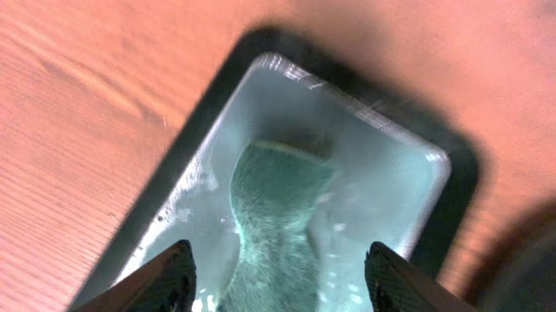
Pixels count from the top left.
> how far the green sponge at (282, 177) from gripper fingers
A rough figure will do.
9 cm
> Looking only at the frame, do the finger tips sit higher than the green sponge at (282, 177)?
no
